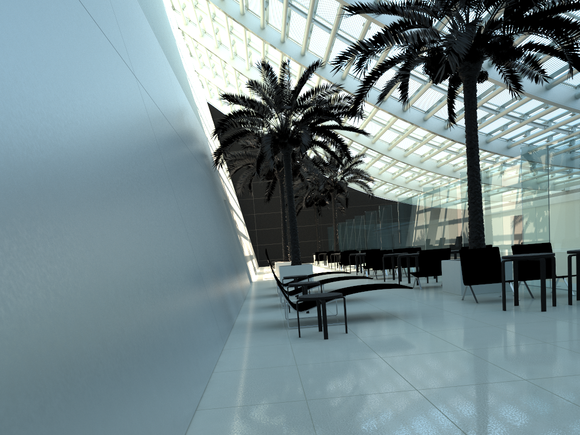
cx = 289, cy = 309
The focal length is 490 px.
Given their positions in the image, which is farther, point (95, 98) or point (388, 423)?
point (95, 98)

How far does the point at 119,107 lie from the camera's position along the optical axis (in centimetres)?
423

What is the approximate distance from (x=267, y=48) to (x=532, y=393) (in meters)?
23.3

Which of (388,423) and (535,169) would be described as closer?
(388,423)

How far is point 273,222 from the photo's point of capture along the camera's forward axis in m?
39.5

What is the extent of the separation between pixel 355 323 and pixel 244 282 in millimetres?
7445

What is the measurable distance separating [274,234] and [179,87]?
1066 inches

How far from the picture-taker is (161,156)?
18.8ft

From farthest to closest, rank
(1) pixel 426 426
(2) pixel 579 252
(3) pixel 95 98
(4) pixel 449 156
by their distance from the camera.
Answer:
(4) pixel 449 156, (2) pixel 579 252, (3) pixel 95 98, (1) pixel 426 426

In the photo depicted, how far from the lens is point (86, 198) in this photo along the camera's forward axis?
262 centimetres

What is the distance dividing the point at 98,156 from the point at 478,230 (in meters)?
8.20

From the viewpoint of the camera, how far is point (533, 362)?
414 centimetres

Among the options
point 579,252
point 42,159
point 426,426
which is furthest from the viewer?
point 579,252

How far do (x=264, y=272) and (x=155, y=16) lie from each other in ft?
55.0

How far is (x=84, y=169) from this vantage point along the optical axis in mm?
2726

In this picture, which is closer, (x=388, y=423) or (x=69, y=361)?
(x=69, y=361)

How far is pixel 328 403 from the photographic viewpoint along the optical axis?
3.49 m

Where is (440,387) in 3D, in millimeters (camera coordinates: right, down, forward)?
(1117, 578, 3669)

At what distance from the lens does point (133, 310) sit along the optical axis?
283cm

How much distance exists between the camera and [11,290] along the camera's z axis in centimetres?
159

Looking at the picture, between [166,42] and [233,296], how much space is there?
7710mm

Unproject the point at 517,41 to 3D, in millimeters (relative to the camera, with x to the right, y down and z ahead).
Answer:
(6032, -7100, 13066)

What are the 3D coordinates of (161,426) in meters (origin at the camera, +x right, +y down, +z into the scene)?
(-0.70, 0.63, 2.66)
